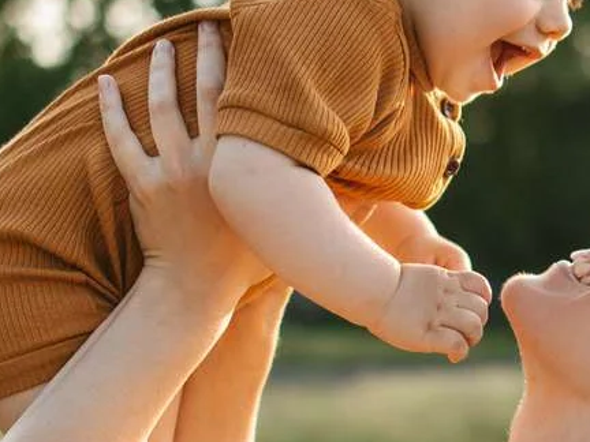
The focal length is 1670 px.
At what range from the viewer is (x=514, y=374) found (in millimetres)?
20606

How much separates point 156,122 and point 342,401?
45.3 feet

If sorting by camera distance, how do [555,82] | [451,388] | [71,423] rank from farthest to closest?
[555,82] > [451,388] > [71,423]

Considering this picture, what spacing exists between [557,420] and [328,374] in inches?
828

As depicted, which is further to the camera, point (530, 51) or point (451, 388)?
point (451, 388)

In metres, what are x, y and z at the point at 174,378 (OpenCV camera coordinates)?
(-0.15, 0.19, 2.01)

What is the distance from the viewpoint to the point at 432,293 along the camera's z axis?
7.17 ft

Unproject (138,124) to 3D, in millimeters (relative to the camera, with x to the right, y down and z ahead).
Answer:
(-216, -132, 2335)

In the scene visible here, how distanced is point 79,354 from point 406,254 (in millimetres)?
748

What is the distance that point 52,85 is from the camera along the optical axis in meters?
28.1

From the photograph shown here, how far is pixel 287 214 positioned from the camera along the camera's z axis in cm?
214

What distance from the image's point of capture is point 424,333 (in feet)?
7.09

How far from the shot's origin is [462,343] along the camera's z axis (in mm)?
2172

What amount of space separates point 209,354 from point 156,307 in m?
0.42

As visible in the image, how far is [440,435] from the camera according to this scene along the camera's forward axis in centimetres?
1424

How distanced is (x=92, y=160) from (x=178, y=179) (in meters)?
0.20

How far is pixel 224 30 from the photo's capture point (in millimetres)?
2373

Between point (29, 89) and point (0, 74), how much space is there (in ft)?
1.73

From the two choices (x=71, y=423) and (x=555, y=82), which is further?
(x=555, y=82)

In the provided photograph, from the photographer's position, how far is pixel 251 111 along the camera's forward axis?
7.14 feet

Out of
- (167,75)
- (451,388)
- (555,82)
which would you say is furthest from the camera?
(555,82)

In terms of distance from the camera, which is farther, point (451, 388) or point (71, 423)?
point (451, 388)

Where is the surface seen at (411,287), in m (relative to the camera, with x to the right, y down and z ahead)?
(0.15, 0.09, 2.19)
